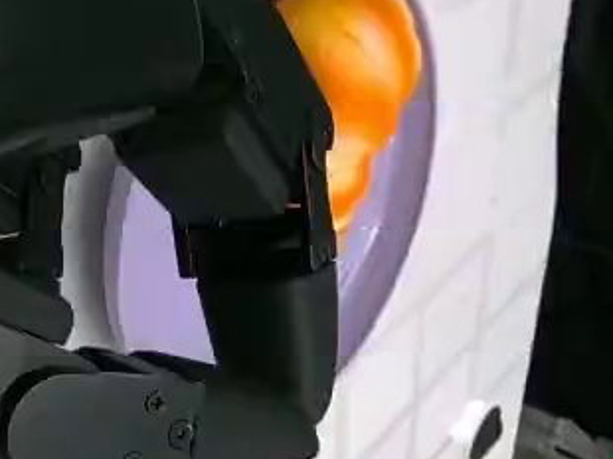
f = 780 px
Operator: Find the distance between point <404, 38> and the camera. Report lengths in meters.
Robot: 0.28
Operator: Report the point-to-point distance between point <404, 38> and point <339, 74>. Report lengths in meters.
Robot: 0.04
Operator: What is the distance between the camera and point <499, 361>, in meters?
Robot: 0.68
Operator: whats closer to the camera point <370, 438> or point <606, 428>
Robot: point <370, 438>
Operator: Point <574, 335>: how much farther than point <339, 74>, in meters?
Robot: 0.83
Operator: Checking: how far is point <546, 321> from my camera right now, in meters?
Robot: 1.10
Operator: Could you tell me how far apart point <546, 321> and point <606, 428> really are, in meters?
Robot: 0.18
